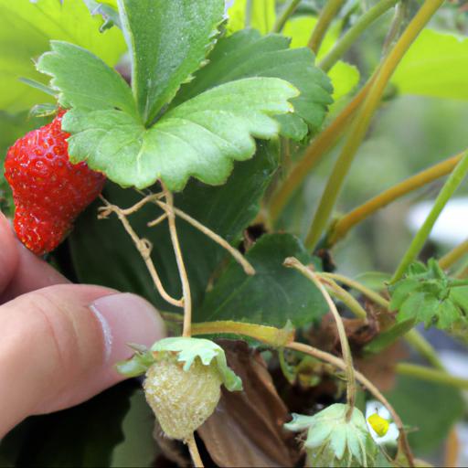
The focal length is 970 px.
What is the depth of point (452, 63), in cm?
31.5
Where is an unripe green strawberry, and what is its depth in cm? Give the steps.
Location: (182, 395)
Edge pixels: (174, 438), (196, 358)
Apparent size = √((196 - 174)² + (438 - 358)²) = 83 px
Physical size ≈ 1.8 cm
Distance from the camera = focal length × physical size / apparent size = 970 × 1.8 / 83 = 21.0 cm
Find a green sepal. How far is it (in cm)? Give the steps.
Location: (202, 354)
Edge pixels: (163, 339), (241, 380)
Apparent size = √((241 - 163)² + (380 - 339)²) = 88 px
Physical size ≈ 1.9 cm
Distance from the camera = focal length × physical size / apparent size = 970 × 1.9 / 88 = 20.9 cm
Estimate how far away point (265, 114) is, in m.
0.226
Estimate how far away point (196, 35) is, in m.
0.242
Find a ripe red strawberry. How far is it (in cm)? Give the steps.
Location: (47, 187)
Edge pixels: (48, 251), (58, 114)
Apparent size = √((58 - 48)² + (251 - 114)²) = 137 px
Physical size ≈ 3.6 cm
Distance from the camera = focal length × physical size / apparent size = 970 × 3.6 / 137 = 25.5 cm
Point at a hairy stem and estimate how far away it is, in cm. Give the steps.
Location: (338, 324)
Edge pixels: (292, 257), (351, 414)
Apparent size = √((351 - 292)² + (414 - 257)²) = 168 px
Physical size ≈ 3.9 cm
Distance from the camera = focal length × physical size / apparent size = 970 × 3.9 / 168 = 22.5 cm
